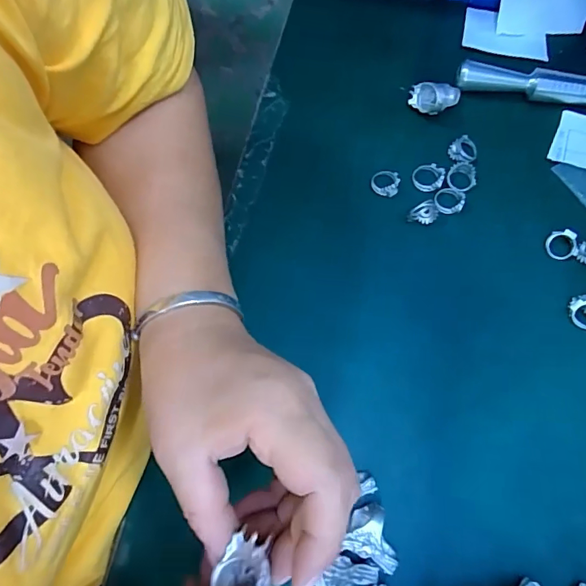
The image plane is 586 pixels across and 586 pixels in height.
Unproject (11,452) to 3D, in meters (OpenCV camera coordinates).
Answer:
(-0.112, 0.063, 0.184)

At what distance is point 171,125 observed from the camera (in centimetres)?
24.8

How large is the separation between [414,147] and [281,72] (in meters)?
0.132

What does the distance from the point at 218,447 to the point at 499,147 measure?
30.9cm

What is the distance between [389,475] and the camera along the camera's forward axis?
0.278 m

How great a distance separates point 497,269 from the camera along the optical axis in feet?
1.044

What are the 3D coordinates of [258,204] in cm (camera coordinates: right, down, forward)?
(-2.6, -6.8, 34.4)

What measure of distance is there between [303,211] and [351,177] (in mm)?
48

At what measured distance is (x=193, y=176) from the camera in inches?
9.83

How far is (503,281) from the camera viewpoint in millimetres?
314

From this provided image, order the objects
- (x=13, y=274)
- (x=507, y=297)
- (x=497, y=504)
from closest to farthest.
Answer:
(x=13, y=274), (x=497, y=504), (x=507, y=297)

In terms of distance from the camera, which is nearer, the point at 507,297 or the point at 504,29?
the point at 507,297

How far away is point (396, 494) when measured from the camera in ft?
0.900

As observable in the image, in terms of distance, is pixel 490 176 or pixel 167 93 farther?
pixel 490 176

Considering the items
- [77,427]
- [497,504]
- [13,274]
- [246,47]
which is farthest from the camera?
[246,47]

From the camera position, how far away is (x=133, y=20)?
7.91 inches

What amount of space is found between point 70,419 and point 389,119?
0.308 m

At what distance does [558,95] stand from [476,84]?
6.5cm

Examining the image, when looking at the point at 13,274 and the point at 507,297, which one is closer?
the point at 13,274

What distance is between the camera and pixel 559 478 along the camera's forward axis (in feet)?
0.899

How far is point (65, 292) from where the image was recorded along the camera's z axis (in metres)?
0.172

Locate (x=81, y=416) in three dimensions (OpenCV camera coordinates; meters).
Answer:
(-0.093, 0.054, 0.202)

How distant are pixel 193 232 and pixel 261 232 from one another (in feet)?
0.323
